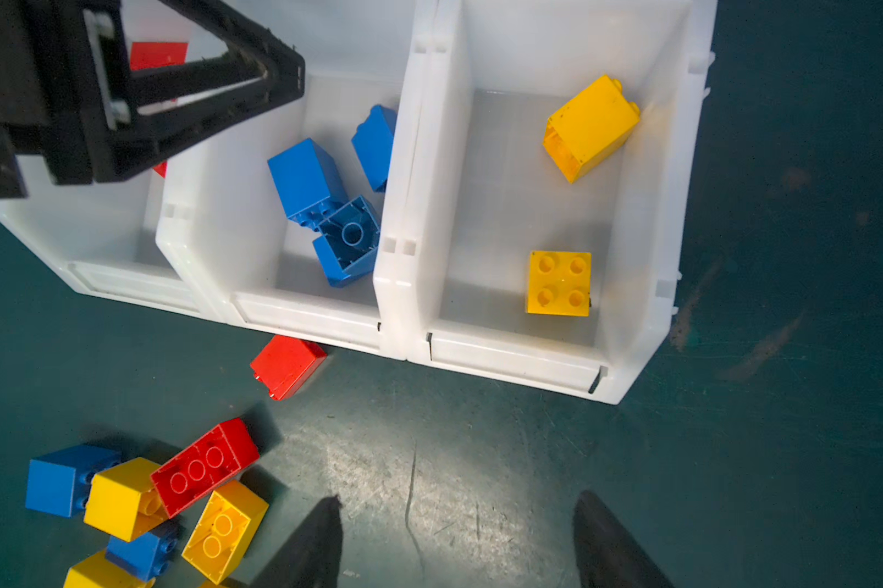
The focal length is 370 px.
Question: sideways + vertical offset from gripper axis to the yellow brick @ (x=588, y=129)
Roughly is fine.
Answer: 8 cm to the right / 8 cm up

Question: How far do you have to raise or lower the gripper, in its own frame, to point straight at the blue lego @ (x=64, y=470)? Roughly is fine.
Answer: 12 cm down

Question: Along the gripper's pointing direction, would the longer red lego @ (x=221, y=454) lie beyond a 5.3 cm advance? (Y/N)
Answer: Y

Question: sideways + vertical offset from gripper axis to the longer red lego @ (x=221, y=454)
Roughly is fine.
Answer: 15 cm to the left / 11 cm down

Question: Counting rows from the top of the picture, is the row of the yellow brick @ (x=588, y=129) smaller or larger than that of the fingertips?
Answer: smaller

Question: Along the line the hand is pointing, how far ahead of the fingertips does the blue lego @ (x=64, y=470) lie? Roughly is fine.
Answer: 12 cm

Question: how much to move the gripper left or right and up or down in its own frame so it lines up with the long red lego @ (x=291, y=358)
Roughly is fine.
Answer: 10 cm to the left / 5 cm down

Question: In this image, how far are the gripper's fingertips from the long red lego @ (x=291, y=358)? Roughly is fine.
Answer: 19 cm

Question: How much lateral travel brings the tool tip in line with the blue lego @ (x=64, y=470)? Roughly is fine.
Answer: 26 cm to the left

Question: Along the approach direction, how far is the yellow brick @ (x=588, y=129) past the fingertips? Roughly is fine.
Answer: 16 cm

